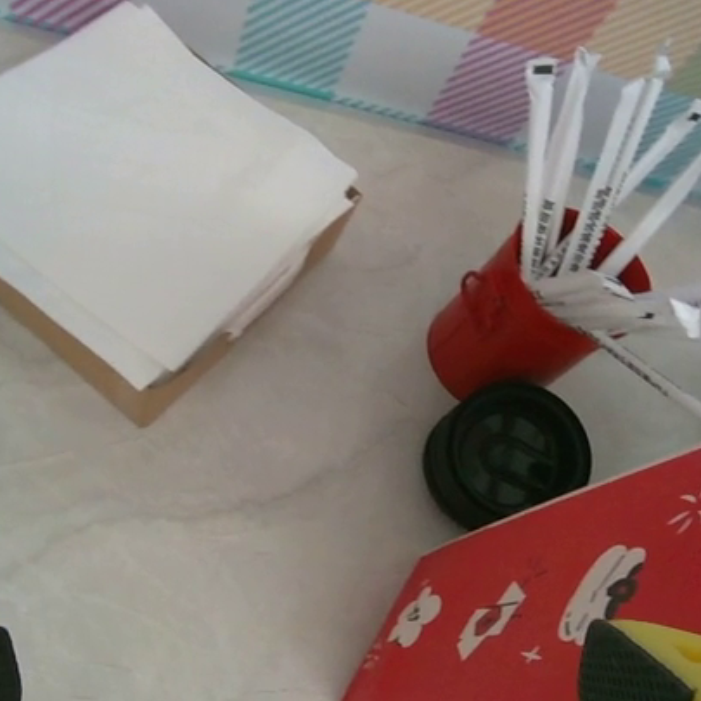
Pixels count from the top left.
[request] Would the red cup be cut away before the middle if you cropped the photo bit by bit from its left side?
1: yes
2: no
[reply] 2
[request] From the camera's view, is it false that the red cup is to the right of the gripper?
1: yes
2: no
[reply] 2
